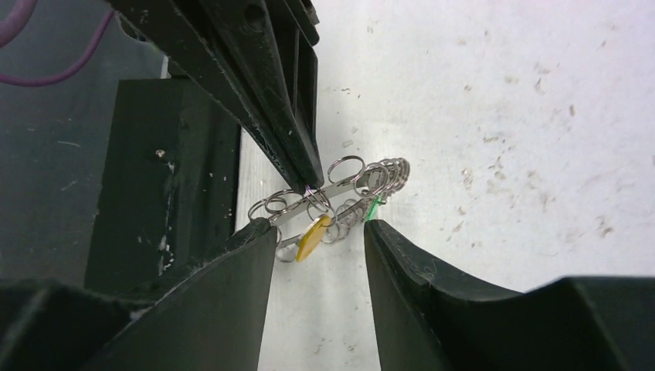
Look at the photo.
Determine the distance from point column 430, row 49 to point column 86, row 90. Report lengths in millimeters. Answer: 380 mm
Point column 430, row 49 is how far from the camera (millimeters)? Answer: 371 mm
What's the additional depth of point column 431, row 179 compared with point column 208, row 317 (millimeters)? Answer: 262 mm
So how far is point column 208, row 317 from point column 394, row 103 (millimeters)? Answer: 322 mm
